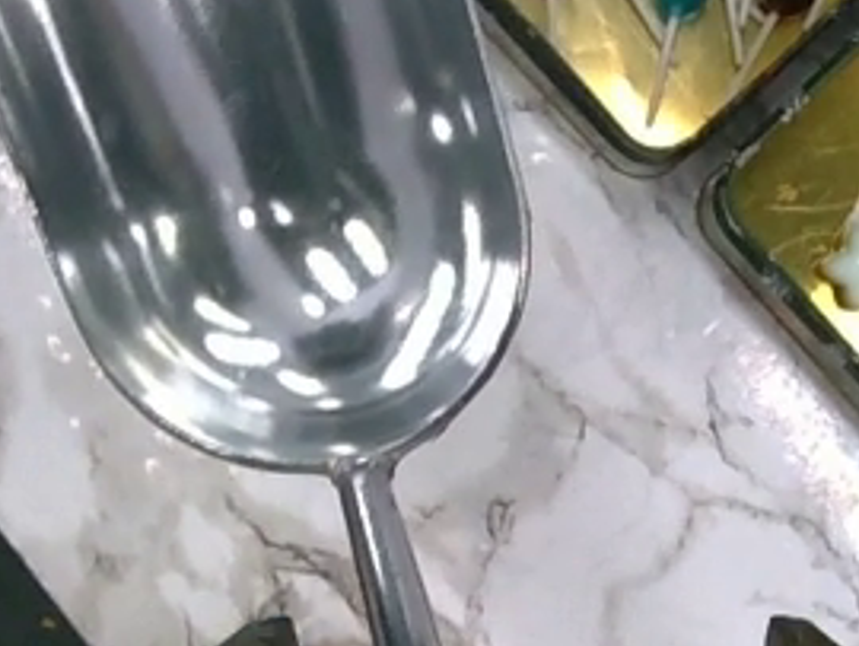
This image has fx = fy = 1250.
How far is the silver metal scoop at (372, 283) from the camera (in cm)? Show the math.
Physical size ≈ 5.5 cm
Opposite edges: (100, 359), (527, 241)
Size in pixels = sqrt((527 - 100)^2 + (359 - 241)^2) = 443 px
Distance from the camera = focal length * physical size / size in pixels = 1250 * 5.5 / 443 = 15.5 cm
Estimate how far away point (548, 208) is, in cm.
35.9
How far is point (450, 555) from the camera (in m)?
0.372
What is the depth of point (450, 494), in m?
0.370
